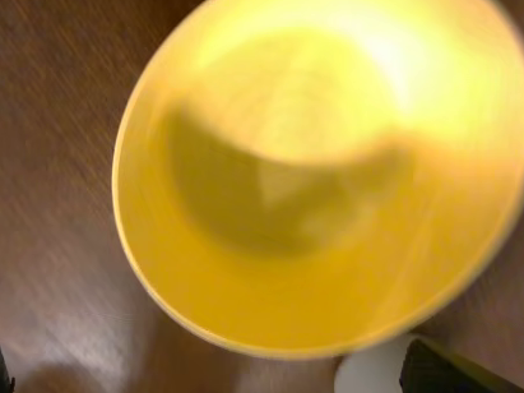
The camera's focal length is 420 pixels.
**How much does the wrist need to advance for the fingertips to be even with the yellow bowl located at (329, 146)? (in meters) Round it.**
About 0.08 m along the axis.

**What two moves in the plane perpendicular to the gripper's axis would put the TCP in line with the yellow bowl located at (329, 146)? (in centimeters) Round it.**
Go 5 cm right and 3 cm up.

